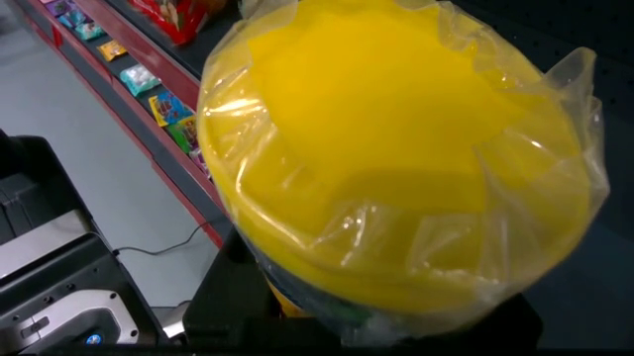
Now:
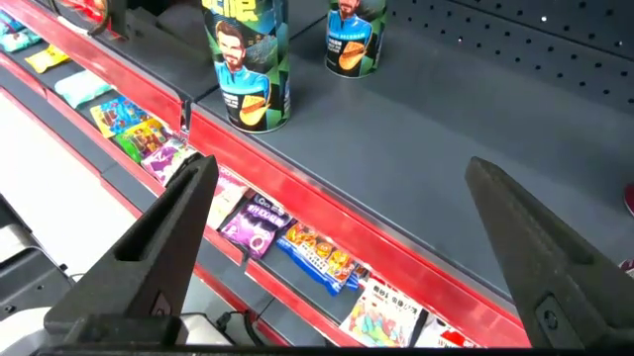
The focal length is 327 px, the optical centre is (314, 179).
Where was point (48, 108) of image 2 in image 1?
[112, 93]
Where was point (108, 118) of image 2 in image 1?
[163, 108]
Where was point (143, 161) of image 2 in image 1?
[191, 152]
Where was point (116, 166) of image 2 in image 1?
[166, 152]
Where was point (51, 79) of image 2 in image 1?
[117, 67]
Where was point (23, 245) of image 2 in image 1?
[84, 231]
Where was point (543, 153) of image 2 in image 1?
[609, 200]
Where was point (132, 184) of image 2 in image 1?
[179, 169]
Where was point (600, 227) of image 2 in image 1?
out of view
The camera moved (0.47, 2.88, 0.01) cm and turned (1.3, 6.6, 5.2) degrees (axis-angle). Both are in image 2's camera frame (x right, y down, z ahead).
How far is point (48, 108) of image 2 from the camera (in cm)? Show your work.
Same point in image 1: (112, 93)
Lens distortion: small
Without the rotation = (112, 93) rotated by (-1.3, -6.6, -5.2) degrees = (50, 116)
Disparity in y = 116 - 108 = 8 px, too small to triangulate
Depth ≈ 145.3 cm
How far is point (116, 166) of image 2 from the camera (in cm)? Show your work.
Same point in image 1: (166, 152)
Lens distortion: small
Without the rotation = (166, 152) rotated by (-1.3, -6.6, -5.2) degrees = (116, 174)
Disparity in y = 174 - 166 = 8 px, too small to triangulate
Depth ≈ 128.8 cm
